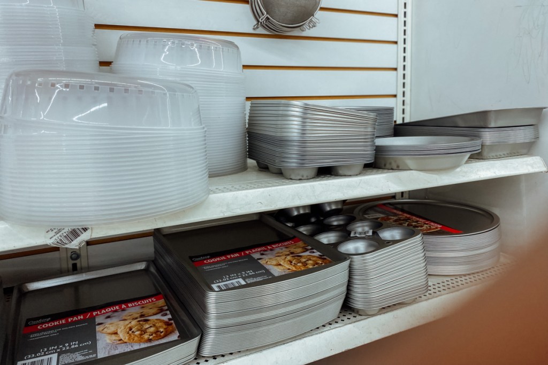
lens-to-round pizza pan located at (435, 214) distance (mm) ... 1109
range offset the rectangular aluminum pan located at (246, 239) behind the white price tag located at (68, 237) (mm) ... 294
more remote of the spot at pixel (522, 271) and the spot at pixel (100, 161) ... spot at pixel (100, 161)
closest between the spot at pixel (378, 25) and the spot at pixel (45, 32) ... spot at pixel (45, 32)
distance the spot at pixel (522, 271) to the white price tag located at (68, 237) (mm) ... 477
